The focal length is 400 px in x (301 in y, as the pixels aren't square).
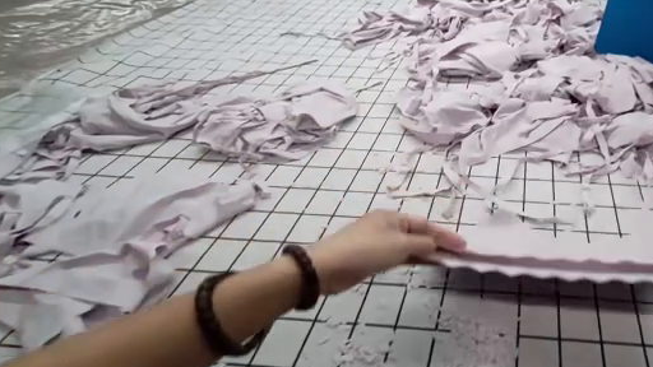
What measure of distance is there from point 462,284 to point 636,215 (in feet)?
0.778

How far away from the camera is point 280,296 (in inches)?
12.85

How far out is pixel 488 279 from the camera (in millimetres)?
425

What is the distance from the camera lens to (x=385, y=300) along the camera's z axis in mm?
444

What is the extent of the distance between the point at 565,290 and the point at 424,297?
0.145 meters

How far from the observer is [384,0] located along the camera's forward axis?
3.412ft

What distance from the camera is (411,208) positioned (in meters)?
0.514

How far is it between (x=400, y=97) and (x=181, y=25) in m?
0.699

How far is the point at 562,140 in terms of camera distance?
1.660 ft

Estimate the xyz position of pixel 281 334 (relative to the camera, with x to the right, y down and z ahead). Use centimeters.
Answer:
(-3.0, 18.1, 45.6)

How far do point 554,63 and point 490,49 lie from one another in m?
0.134

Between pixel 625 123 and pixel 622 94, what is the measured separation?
6.1 centimetres

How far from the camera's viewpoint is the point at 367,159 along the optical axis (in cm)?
60.2

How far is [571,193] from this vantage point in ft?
1.507

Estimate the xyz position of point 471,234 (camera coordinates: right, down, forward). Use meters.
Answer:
(0.162, 0.084, 0.464)

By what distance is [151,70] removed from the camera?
36.84 inches

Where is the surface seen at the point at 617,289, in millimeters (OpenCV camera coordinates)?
(287, 155, 370)
